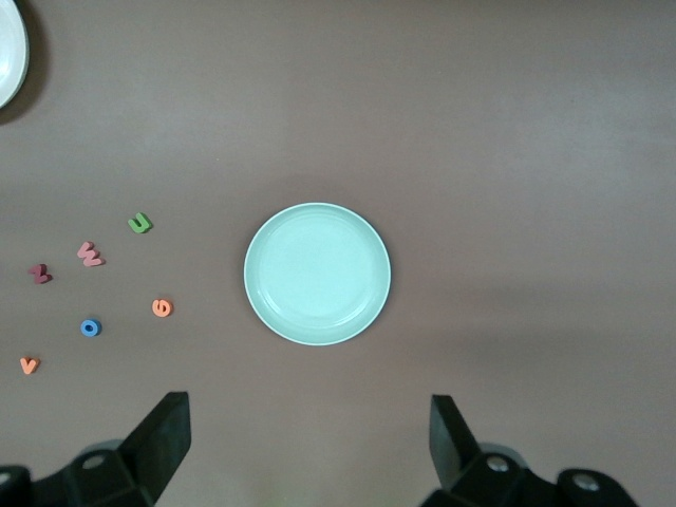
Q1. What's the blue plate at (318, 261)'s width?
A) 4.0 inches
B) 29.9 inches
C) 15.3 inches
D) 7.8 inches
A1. D)

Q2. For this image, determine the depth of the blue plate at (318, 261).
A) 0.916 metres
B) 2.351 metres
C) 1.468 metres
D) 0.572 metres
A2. D)

